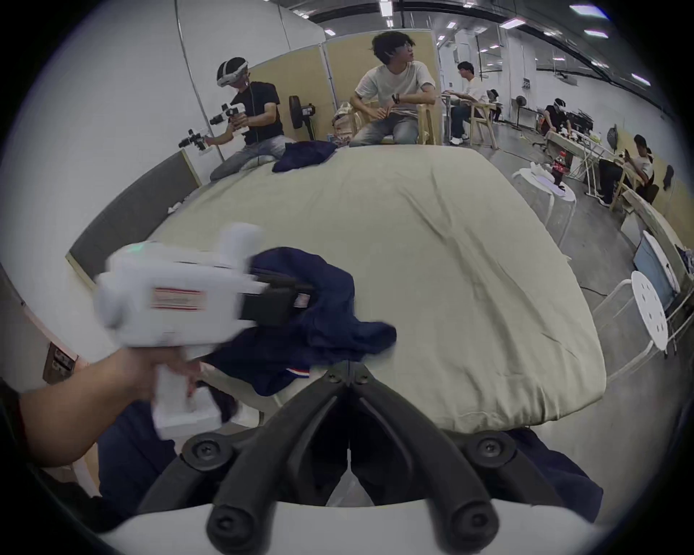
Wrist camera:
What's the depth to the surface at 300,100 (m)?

roughly 1.490 meters

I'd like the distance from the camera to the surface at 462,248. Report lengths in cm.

roughly 37.1 centimeters

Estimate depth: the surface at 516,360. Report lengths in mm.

roughly 215 millimeters

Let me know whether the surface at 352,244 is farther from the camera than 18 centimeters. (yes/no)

yes

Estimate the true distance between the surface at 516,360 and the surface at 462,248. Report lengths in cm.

roughly 23.7 centimeters

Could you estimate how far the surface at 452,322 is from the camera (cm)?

roughly 28.0 centimeters

